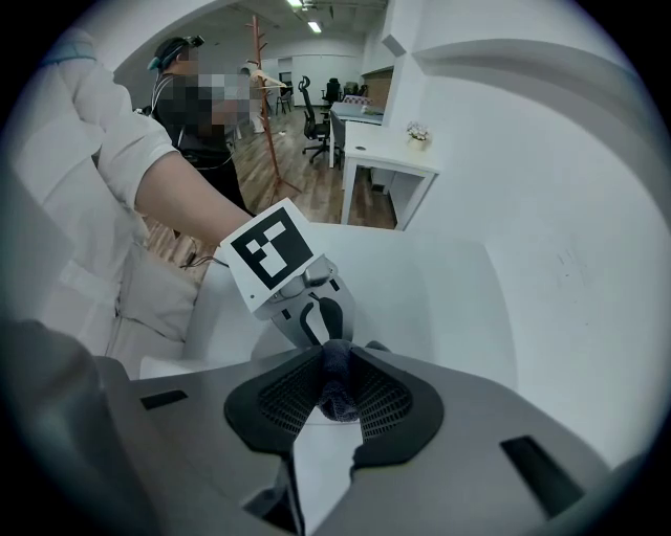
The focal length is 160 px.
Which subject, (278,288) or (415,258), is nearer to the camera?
(278,288)

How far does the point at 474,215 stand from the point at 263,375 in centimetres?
86.2

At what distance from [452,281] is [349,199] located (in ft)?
2.801

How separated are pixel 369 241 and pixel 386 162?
2.098ft

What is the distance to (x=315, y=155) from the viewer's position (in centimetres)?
200.8

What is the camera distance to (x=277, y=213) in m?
0.116

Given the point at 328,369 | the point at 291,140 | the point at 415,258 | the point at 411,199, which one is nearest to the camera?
the point at 328,369

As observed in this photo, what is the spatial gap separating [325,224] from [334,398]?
1.478 feet

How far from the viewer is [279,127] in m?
2.970

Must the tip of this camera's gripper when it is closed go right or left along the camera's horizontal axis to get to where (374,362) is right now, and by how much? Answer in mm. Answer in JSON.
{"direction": "right", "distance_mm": 29}

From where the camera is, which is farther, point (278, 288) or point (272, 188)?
point (272, 188)

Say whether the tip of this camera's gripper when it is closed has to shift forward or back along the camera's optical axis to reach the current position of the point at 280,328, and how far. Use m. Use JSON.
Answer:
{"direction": "forward", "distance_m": 0.054}

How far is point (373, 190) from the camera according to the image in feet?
5.648

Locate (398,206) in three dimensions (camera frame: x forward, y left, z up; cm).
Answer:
(136.8, -58.5, 59.4)

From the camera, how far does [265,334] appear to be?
32.4 centimetres

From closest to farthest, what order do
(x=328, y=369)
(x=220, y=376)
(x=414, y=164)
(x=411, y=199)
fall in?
1. (x=220, y=376)
2. (x=328, y=369)
3. (x=414, y=164)
4. (x=411, y=199)

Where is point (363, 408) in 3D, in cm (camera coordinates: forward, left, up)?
(8.8, -1.9, -9.6)

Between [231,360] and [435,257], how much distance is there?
0.624 metres

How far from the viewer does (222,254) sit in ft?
1.347

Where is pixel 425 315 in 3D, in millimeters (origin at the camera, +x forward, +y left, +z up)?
(367, -227, -117)

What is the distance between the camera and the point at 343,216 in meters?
1.199

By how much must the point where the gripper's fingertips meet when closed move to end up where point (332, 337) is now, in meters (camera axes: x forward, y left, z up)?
(0.095, -0.002, -0.037)

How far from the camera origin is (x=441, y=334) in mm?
345

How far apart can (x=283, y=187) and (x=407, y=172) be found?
1.403m

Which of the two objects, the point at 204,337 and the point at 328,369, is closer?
the point at 328,369

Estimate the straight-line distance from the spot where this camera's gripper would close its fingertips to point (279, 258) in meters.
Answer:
0.076

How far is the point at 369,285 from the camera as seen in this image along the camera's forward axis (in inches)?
15.65
